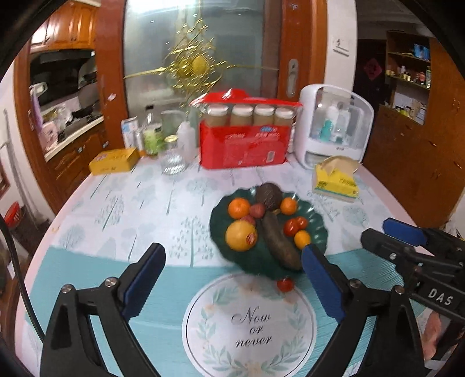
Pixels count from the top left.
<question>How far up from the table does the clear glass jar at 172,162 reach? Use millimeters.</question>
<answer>78</answer>
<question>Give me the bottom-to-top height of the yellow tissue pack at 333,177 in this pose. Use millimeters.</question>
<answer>100</answer>
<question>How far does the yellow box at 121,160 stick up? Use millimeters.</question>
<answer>50</answer>
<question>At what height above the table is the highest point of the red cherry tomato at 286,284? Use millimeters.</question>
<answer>23</answer>
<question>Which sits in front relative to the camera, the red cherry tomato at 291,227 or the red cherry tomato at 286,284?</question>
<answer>red cherry tomato at 286,284</answer>
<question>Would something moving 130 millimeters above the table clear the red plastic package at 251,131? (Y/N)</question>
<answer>N.</answer>
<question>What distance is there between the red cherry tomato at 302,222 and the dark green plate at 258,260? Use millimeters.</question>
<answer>125</answer>
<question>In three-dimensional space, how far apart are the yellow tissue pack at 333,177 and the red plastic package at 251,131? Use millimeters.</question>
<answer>264</answer>
